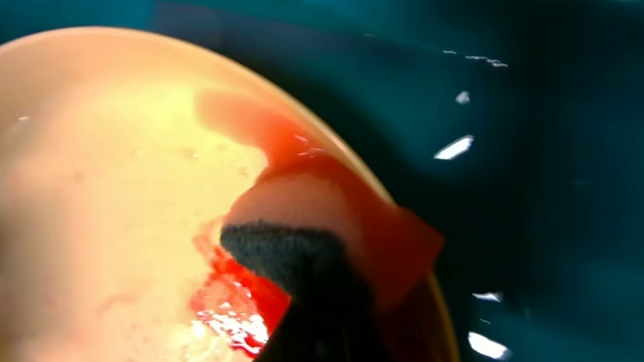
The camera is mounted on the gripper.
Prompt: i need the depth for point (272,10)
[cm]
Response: 9.2

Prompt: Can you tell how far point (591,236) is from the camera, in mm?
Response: 76

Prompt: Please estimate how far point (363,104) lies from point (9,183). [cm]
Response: 12.7

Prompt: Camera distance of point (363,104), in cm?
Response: 9.0

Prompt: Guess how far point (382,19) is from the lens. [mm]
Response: 80

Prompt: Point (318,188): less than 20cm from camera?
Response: yes

